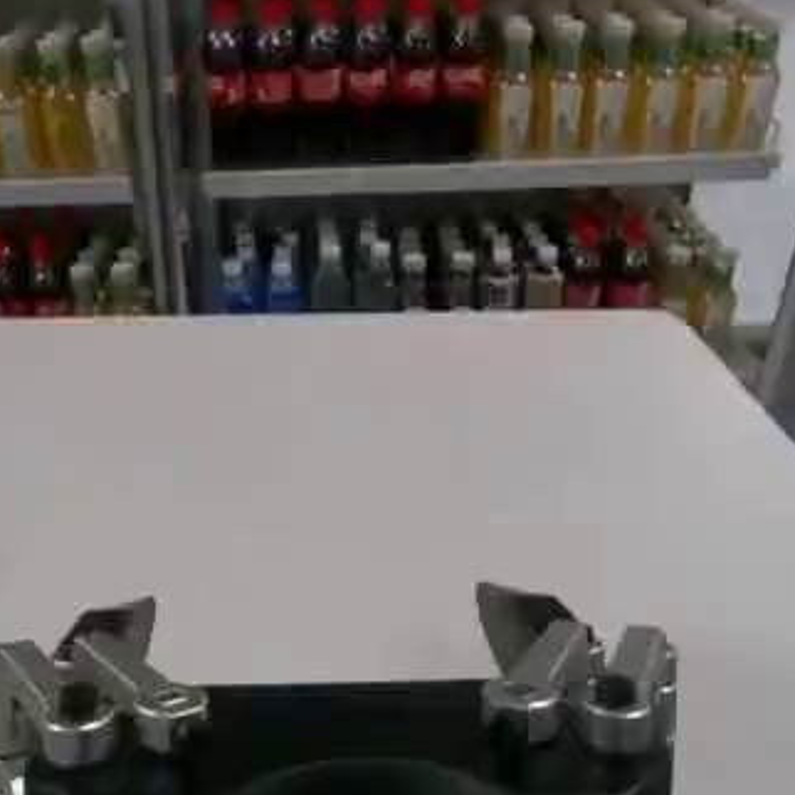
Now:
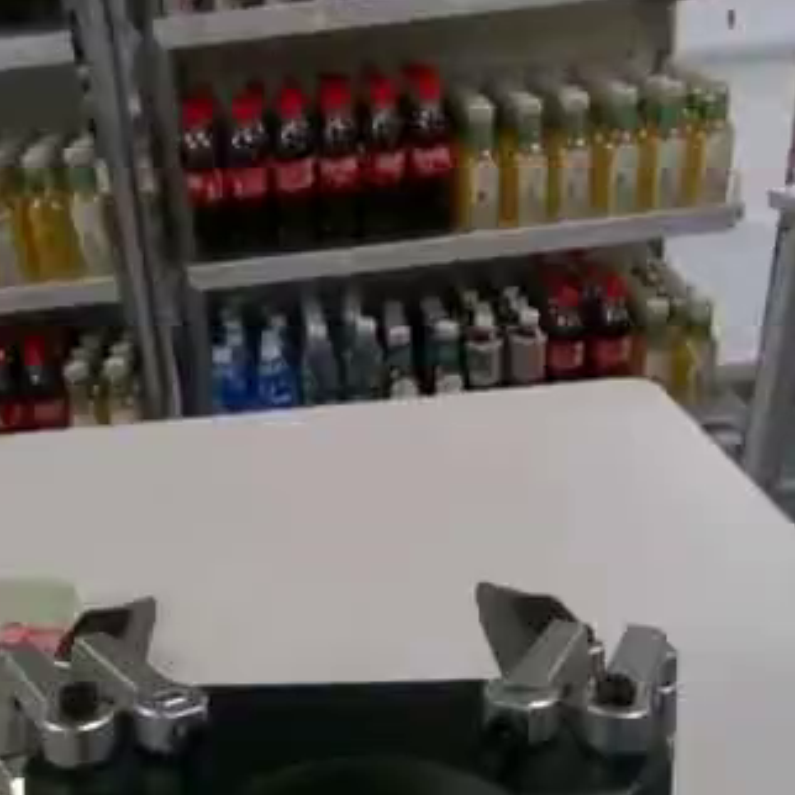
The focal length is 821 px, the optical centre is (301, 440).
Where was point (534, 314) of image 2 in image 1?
[553, 252]
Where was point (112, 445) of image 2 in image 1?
[116, 334]
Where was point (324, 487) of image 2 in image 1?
[331, 390]
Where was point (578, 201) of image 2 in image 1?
[611, 136]
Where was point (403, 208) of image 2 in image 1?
[429, 129]
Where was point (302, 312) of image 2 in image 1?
[317, 230]
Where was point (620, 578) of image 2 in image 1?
[628, 499]
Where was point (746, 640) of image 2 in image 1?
[752, 567]
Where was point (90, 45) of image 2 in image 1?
out of view
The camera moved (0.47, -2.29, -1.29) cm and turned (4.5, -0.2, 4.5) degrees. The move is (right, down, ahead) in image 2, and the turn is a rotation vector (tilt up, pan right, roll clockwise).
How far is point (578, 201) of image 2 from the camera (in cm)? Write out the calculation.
Match in image 1: (611, 136)
Lens distortion: small
Without the rotation = (611, 136) rotated by (-4.5, 0.2, -4.5) degrees = (584, 184)
Disparity in y = 184 - 201 = -17 px
Pixels from centre = 184 - 440 = -256 px
Depth = (focal length * move down - pixels from centre * move ahead) / disparity = (821 * (-2.29) - (-256) * (-1.29)) / (-17) = (-1880.09 - 330.24) / (-17) = -2210.33 / (-17) = 130.0 cm
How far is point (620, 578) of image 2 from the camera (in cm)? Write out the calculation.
Match in image 1: (628, 499)
Lens distortion: small
Without the rotation = (628, 499) rotated by (-4.5, 0.2, -4.5) degrees = (640, 538)
Disparity in y = 538 - 578 = -40 px
Pixels from centre = 538 - 440 = 98 px
Depth = (focal length * move down - pixels from centre * move ahead) / disparity = (821 * (-2.29) - 98 * (-1.29)) / (-40) = (-1880.09 - (-126.42)) / (-40) = -1753.67 / (-40) = 43.8 cm
